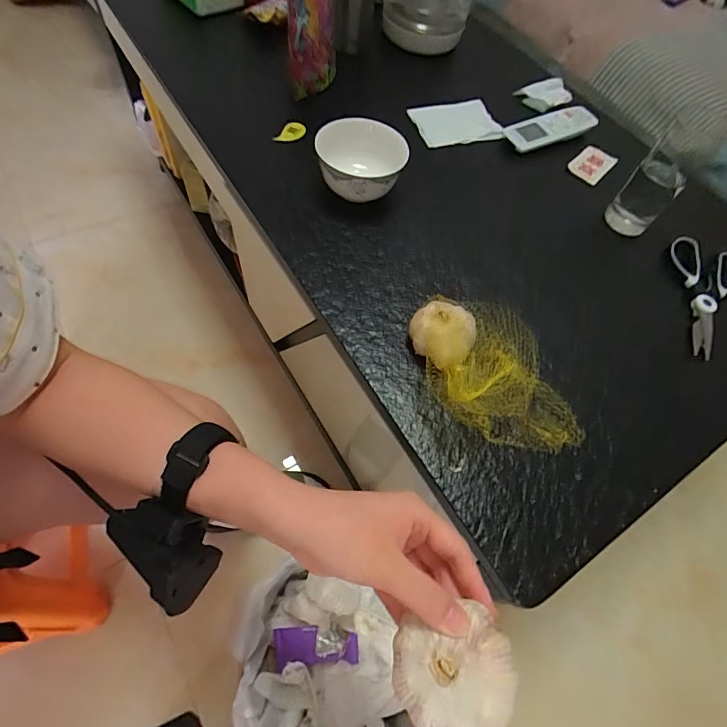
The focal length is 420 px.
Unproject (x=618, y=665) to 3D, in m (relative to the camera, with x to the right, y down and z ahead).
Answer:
(0.412, 0.488, 0.672)

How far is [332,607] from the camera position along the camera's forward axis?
49.7 cm

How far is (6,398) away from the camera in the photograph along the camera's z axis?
0.27m

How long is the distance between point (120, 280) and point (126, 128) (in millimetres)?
550

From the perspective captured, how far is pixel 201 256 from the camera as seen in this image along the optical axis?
1024 millimetres

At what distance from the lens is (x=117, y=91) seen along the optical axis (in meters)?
1.30

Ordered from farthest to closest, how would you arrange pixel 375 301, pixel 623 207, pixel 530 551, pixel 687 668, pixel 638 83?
pixel 638 83
pixel 687 668
pixel 623 207
pixel 375 301
pixel 530 551

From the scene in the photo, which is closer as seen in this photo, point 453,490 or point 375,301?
point 453,490

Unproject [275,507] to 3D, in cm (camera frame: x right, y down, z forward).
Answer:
(-5.2, 8.5, 24.6)

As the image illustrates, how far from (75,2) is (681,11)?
1867 millimetres

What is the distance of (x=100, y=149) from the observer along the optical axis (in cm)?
121.4

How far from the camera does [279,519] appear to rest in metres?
0.24

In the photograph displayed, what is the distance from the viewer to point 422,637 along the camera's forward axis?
222 mm

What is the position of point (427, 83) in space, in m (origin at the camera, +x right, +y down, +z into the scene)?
(0.126, -0.552, 0.821)

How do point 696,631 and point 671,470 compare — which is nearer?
point 671,470

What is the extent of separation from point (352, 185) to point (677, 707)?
93.0cm

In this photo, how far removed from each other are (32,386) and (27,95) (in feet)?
5.13

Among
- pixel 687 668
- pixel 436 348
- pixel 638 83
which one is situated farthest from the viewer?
pixel 638 83

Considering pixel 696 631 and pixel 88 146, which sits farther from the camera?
pixel 88 146

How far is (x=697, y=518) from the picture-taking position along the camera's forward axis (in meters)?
0.77

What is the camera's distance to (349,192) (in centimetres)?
50.4

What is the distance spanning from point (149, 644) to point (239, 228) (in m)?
0.67

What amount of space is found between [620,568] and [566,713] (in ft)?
0.79
